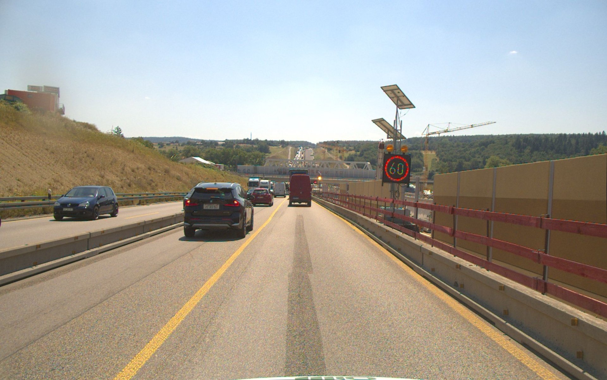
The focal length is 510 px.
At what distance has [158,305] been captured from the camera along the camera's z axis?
6574 millimetres

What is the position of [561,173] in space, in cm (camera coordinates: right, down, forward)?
(822, -43, 1660)

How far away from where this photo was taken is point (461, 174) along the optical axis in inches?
1057

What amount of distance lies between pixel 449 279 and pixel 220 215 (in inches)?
313

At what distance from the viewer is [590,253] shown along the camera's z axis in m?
14.8

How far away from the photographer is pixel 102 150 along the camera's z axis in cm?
6160

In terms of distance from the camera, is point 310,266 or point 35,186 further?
point 35,186

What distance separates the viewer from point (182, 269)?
939 centimetres

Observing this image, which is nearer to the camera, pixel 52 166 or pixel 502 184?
pixel 502 184

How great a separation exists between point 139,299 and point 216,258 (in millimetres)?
4051

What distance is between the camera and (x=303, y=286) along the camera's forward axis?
26.0 feet

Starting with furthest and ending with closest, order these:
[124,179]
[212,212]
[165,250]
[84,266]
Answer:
[124,179], [212,212], [165,250], [84,266]

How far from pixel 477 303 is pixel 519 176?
14.5 metres

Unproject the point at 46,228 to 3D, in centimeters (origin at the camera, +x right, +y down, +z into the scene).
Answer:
(-907, 138, 1766)

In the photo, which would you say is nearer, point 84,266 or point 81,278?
point 81,278

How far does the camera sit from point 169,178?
78.6 metres

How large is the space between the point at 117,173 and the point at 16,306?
5332 centimetres

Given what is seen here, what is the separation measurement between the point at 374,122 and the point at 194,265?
1869cm

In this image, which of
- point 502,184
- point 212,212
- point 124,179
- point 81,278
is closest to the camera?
point 81,278

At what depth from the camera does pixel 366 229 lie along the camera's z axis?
18134 mm

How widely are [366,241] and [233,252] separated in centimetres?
463

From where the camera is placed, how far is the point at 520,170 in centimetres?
1971

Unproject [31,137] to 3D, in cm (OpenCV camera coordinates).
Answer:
(-2455, -414, 4530)
